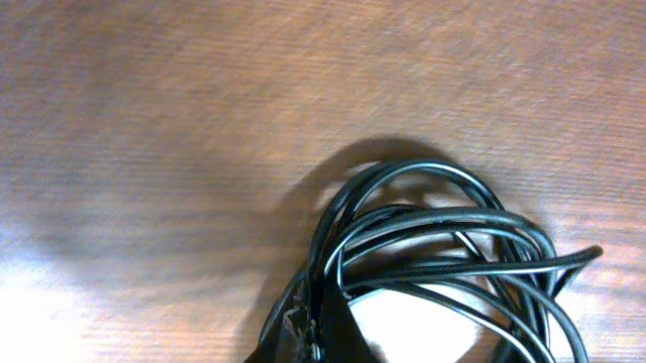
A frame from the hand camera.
> At what distance from the camera does pixel (205,262) appear?
A: 158 mm
B: 100 mm
C: 41 mm
D: 64 mm
B: 100 mm
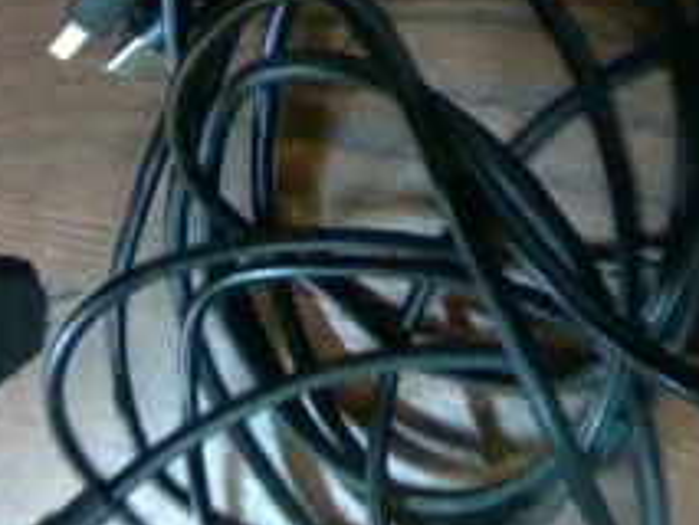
> At what distance from the camera does pixel (191,474) appear?
A: 143 mm
B: 218 mm
B: 218 mm
